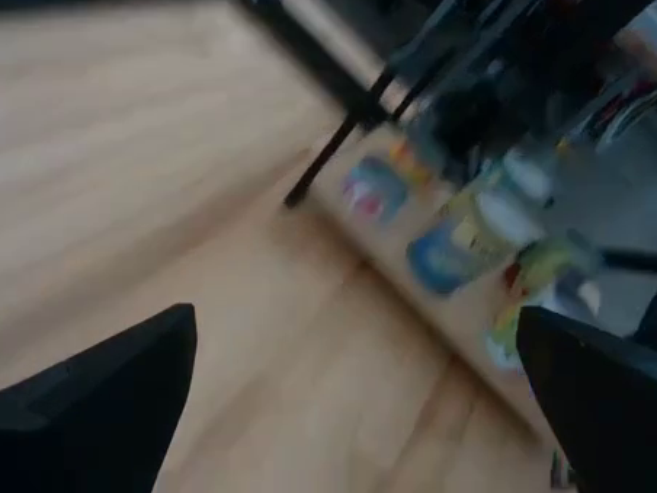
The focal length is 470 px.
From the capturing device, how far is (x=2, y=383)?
0.895ft

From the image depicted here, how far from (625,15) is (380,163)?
0.273 metres

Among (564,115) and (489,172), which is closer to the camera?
(489,172)

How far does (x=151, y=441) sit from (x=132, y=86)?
0.448 m

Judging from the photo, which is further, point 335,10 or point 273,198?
point 335,10

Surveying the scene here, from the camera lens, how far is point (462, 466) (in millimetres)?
430

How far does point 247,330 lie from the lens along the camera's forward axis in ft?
1.254

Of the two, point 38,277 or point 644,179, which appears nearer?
point 38,277

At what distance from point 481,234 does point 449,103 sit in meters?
0.238

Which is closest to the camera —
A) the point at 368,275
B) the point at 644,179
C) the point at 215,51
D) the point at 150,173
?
the point at 150,173

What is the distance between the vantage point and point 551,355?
3.67 inches

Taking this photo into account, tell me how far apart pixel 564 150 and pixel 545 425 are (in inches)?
139.21

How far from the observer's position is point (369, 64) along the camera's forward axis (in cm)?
76.3

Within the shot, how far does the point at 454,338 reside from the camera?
458 mm

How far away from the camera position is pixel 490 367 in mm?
460

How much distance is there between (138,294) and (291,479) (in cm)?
17.5

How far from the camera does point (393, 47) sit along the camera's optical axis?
10.089 feet

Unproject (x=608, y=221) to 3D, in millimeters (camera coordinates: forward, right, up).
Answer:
(3323, 1973, 175)

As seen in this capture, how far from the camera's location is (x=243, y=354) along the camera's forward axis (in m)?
0.369

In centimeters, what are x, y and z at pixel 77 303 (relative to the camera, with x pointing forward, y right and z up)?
(32.0, -17.3, -3.9)

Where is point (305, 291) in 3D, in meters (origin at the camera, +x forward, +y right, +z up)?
(0.438, -0.021, -0.042)

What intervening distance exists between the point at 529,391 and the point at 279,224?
11.72 inches

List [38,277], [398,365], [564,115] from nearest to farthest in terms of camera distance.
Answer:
[38,277] → [398,365] → [564,115]
